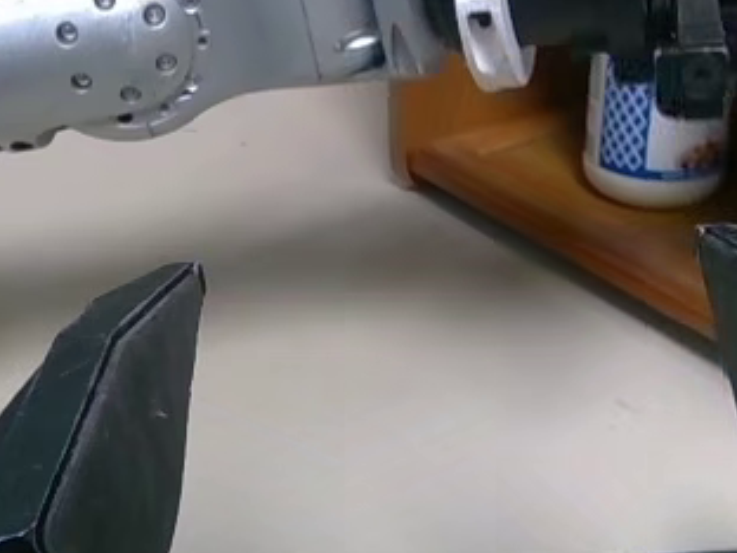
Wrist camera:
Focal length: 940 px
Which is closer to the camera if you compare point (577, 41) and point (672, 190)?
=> point (577, 41)
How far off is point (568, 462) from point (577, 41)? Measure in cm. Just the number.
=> 11.7
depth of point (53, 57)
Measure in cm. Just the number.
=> 20.8
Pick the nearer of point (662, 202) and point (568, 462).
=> point (568, 462)
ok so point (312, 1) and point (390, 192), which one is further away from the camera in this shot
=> point (390, 192)
